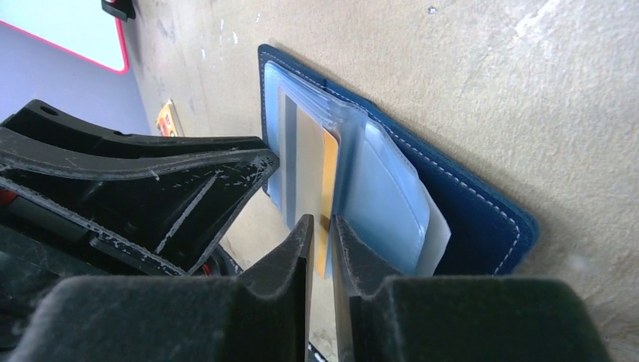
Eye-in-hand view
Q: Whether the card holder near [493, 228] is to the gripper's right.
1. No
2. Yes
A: 2
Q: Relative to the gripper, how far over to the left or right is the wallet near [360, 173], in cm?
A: Right by 1.6 centimetres
